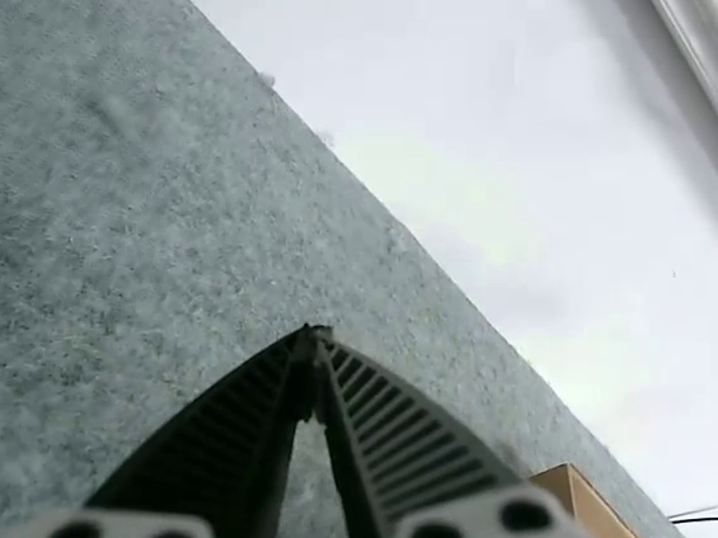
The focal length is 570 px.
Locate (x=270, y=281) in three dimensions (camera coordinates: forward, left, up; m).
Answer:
(0.316, 0.049, -0.007)

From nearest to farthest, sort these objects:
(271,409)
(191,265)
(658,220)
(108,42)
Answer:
(271,409) → (191,265) → (108,42) → (658,220)

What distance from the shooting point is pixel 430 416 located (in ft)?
0.332

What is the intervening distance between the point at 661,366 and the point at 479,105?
32.2 cm

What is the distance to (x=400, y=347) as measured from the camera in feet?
1.286

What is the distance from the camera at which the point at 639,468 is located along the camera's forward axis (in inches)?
25.65

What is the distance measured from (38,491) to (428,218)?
1.236ft

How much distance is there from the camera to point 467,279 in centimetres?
52.8

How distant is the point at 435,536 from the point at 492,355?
17.81 inches

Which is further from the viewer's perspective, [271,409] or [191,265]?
[191,265]

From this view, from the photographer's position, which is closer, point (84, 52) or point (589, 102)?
point (84, 52)

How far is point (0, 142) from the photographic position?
226 millimetres

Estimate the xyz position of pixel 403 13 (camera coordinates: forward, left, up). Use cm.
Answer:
(40.3, -3.1, 18.0)

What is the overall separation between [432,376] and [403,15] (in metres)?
0.255

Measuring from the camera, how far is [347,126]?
1.498 feet

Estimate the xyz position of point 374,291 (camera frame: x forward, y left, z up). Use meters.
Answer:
(0.404, -0.011, -0.016)

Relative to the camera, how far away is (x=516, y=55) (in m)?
0.410

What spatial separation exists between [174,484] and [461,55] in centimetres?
39.2

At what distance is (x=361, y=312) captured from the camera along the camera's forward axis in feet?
1.231

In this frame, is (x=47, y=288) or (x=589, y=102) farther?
(x=589, y=102)

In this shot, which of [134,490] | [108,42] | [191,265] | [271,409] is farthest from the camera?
[108,42]

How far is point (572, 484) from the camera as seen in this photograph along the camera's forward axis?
400mm

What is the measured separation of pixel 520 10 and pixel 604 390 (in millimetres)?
383
